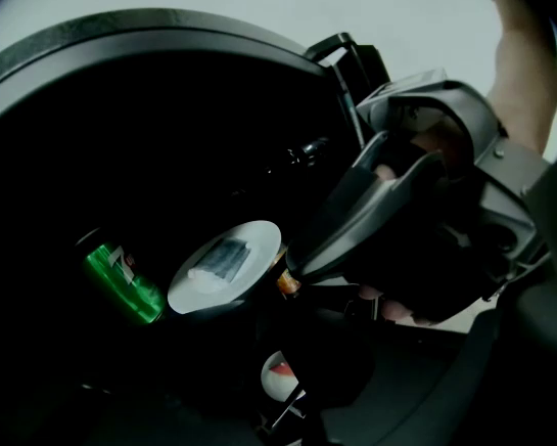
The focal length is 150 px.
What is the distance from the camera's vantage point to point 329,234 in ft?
0.247

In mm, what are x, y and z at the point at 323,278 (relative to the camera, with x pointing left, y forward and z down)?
(-29, 94, 35)

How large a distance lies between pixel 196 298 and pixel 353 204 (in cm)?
14.3

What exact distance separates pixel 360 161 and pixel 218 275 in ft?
0.452

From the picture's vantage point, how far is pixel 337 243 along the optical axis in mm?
74

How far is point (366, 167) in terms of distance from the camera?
74mm

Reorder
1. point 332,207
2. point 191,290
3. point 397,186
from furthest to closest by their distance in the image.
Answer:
point 191,290 > point 332,207 > point 397,186

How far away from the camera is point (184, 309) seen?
111 millimetres

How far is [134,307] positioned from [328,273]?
185mm

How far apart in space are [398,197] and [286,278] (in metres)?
0.286

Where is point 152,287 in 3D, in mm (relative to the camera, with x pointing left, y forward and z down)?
(138, 131, 72)

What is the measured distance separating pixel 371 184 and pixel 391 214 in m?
0.017

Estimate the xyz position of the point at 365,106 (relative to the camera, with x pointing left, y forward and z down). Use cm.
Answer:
(-5.8, 8.1, -7.6)

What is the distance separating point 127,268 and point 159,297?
5.0 cm

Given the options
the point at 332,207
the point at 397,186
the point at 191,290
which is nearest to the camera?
the point at 397,186

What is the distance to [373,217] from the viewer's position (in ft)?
0.214

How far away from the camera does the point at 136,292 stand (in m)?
0.111

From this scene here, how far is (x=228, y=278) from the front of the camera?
0.128m

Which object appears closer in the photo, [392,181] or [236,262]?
[392,181]

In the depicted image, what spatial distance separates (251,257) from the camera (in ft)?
0.502

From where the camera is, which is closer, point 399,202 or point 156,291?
point 399,202

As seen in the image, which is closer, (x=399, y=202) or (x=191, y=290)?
(x=399, y=202)

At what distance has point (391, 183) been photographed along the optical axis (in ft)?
0.192
